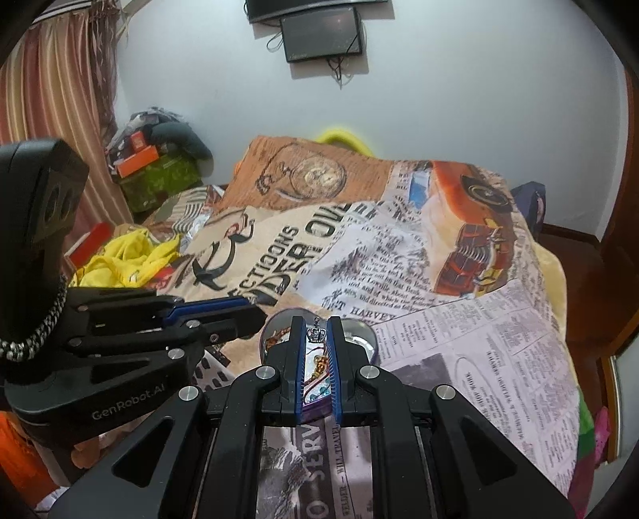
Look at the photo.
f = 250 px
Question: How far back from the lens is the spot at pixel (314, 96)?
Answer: Around 43.9 in

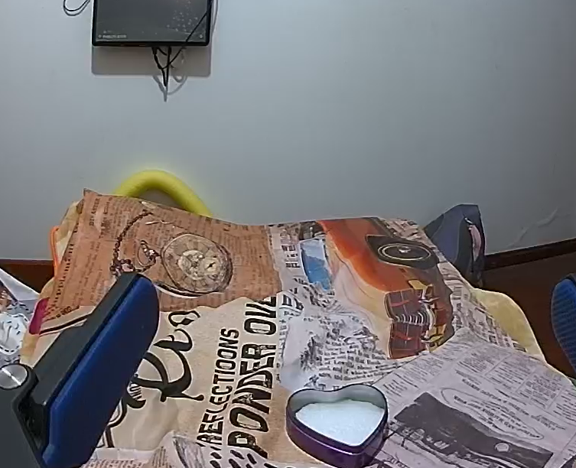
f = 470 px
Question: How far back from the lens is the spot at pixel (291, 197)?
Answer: Around 68.1 in

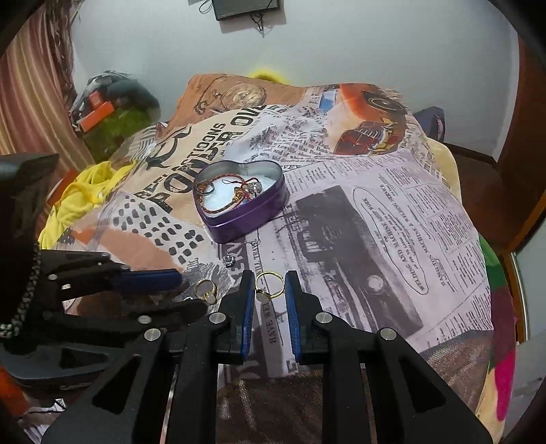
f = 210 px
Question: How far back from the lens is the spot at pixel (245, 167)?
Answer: Around 9.3 in

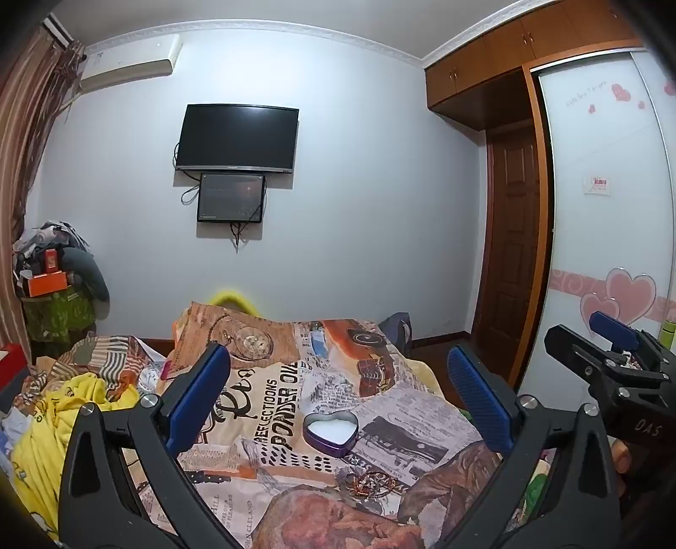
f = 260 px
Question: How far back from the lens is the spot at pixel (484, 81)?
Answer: Around 45.4 in

